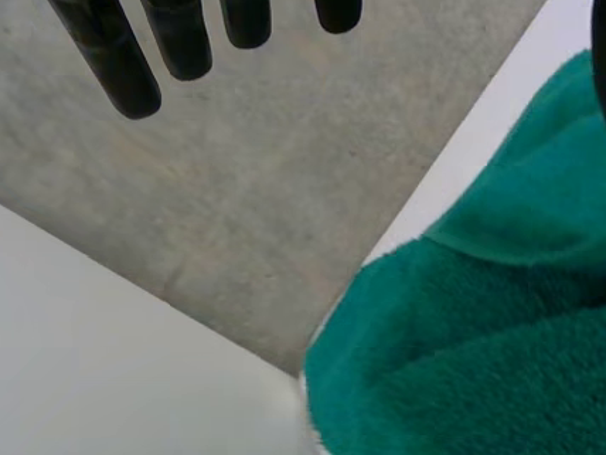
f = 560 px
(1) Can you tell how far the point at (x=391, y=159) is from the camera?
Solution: Roughly 20 inches
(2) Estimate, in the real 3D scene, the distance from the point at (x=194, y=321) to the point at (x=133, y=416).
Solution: Roughly 7 inches
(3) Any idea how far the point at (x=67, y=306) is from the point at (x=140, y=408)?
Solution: Roughly 4 inches
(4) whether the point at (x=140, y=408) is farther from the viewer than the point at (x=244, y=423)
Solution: No
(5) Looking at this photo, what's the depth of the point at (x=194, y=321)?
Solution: Roughly 19 inches
